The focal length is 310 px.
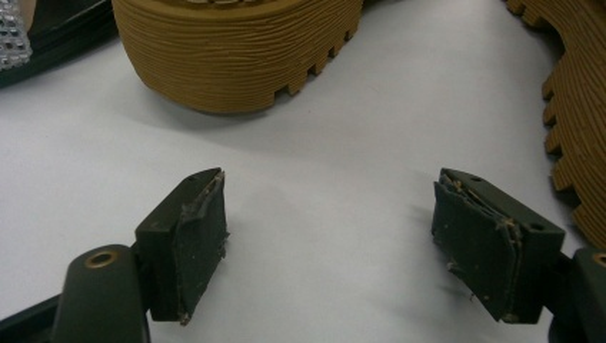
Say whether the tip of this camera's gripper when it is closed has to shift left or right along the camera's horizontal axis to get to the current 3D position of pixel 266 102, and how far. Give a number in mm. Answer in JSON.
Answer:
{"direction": "left", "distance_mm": 24}

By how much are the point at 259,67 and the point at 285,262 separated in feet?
0.229

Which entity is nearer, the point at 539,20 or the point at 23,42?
the point at 23,42

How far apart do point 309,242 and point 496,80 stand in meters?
0.123

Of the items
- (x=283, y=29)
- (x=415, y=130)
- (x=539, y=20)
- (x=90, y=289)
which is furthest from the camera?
(x=539, y=20)

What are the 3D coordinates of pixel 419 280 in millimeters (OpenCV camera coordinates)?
(37, 34, 97)

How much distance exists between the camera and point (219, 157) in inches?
4.88

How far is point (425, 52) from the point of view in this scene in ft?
0.531

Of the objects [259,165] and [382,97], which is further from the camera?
[382,97]

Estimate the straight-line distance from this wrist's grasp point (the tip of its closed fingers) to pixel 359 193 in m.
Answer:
0.013

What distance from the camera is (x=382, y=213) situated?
11.0cm

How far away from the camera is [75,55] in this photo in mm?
161

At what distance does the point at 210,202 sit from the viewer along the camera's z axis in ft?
0.253

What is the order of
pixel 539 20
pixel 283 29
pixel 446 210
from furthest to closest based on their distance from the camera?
1. pixel 539 20
2. pixel 283 29
3. pixel 446 210

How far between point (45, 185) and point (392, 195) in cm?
13.1

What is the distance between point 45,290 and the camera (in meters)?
0.095

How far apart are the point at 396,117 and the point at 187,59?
0.087m

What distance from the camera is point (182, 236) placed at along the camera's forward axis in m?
0.064

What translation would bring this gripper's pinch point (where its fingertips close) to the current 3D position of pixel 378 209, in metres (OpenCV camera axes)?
(0.018, 0.007, -0.001)

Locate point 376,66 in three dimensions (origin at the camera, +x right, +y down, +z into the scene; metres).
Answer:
(0.037, -0.052, 0.156)

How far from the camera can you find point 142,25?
10.6cm

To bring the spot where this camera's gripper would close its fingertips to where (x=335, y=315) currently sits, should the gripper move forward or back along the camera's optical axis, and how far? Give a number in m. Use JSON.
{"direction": "back", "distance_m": 0.021}

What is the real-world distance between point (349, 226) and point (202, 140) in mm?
69

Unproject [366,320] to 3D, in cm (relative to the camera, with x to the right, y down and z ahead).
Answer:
(1.9, 4.4, 9.1)

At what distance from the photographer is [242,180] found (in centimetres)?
11.8

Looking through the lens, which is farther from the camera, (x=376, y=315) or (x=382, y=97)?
(x=382, y=97)

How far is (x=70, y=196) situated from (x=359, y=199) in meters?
0.106
